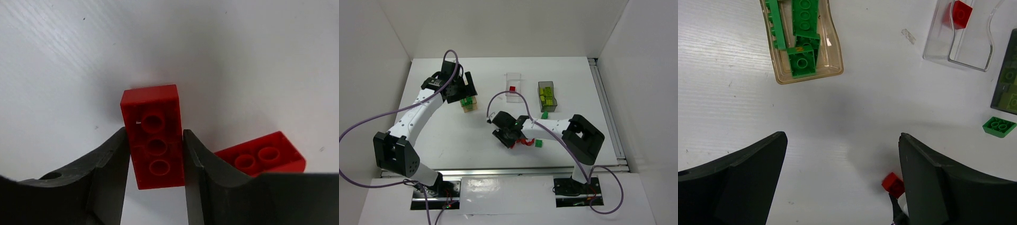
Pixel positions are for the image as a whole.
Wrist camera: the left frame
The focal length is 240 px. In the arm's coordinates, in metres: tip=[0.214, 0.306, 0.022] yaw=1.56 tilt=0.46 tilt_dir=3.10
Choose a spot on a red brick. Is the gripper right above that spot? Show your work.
Red brick: pixel (153, 136)
Where the gripper would land: (156, 133)
Offset right in the image ~ -0.001 m
Offset up in the image ~ 0.007 m
Image right, in the arm's axes = (cos(yaw), sin(yaw)) = (cos(1.56), sin(1.56)) = (0.011, 1.000)
Image up, in the arm's axes = (-sin(yaw), cos(yaw)) = (-1.000, 0.011)
Move = offset right * image right + offset up * image up = -0.001 * (0.011, 1.000) + 0.007 * (-1.000, 0.011) = (-0.007, -0.001) m
New position = tip + move = (0.214, 0.306) + (-0.007, -0.001) = (0.207, 0.305) m
Distance to move = sqrt((-0.007)**2 + (-0.001)**2) = 0.007 m
Lined up (within 0.02 m)? 0.007 < 0.02, so yes
